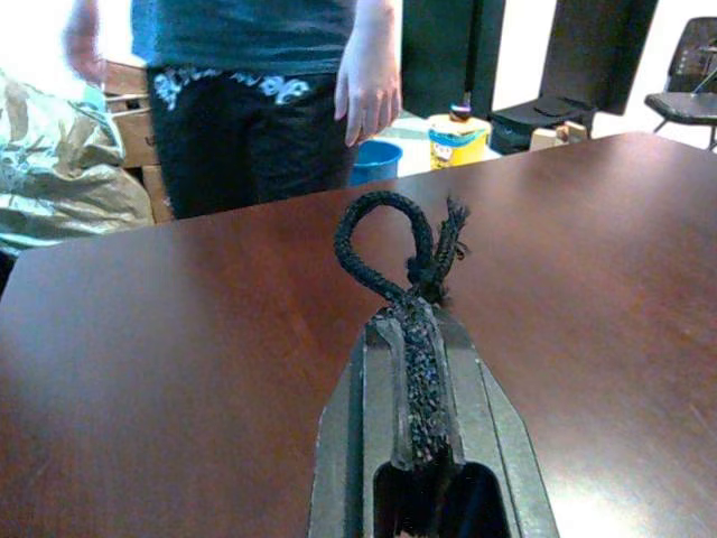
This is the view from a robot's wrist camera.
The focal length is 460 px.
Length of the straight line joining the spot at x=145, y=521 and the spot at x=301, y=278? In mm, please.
206mm
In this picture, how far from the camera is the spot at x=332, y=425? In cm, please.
7.4cm
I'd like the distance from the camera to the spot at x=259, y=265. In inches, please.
15.8in
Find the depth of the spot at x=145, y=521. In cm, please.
21.8cm
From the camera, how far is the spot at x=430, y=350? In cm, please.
8.4cm
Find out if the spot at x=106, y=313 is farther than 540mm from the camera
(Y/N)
N
